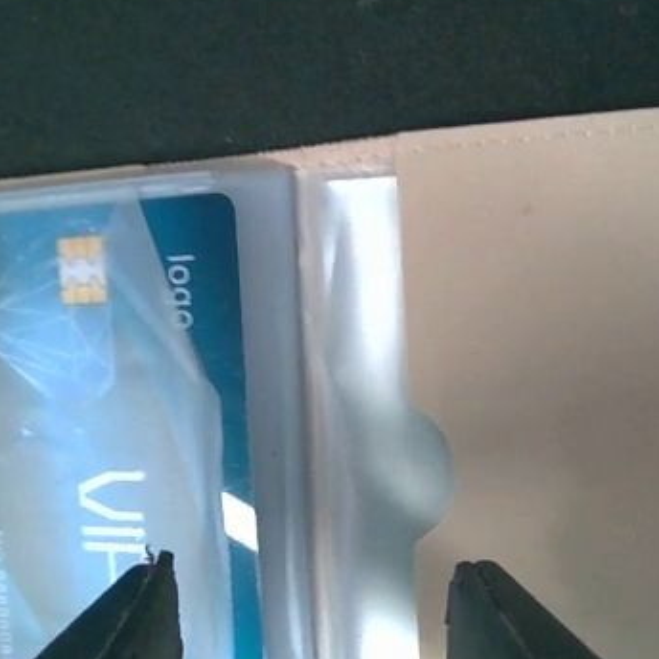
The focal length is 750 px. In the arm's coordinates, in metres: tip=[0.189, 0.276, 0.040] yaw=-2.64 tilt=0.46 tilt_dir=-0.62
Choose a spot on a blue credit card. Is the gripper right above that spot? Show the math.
Blue credit card: pixel (100, 437)
Spot straight below the gripper: (347, 542)
Gap right in the picture ≈ -0.041 m
Gap up in the picture ≈ 0.017 m
Picture right, in the arm's axes = (cos(yaw), sin(yaw)) = (cos(-2.64), sin(-2.64)) = (-0.877, -0.481)
Picture up, in the arm's axes = (-sin(yaw), cos(yaw)) = (0.481, -0.877)
Move = gap right × picture right + gap up × picture up = -0.041 × (-0.877, -0.481) + 0.017 × (0.481, -0.877) = (0.044, 0.005) m
Goal = tip + move = (0.189, 0.276) + (0.044, 0.005) = (0.233, 0.281) m
Distance to move = √(0.044² + 0.005²) = 0.044 m
Lined up (within 0.02 m)? 0.044 ≥ 0.02, so no
